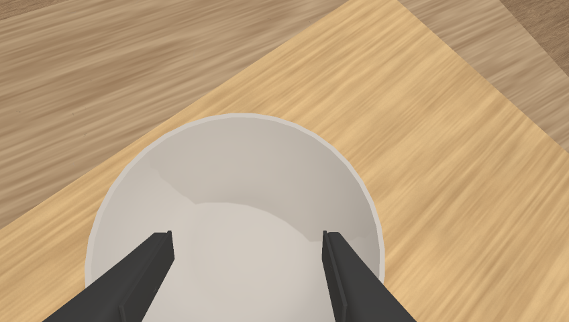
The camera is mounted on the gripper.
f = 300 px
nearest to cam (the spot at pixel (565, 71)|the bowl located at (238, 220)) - the bowl located at (238, 220)
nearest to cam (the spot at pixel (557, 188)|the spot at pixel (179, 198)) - the spot at pixel (179, 198)
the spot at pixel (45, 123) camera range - 8.3 in
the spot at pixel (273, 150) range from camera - 7.9 in
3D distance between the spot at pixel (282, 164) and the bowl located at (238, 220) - 1.8 in
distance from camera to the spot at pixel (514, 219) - 8.9 in
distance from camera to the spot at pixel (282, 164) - 8.0 in
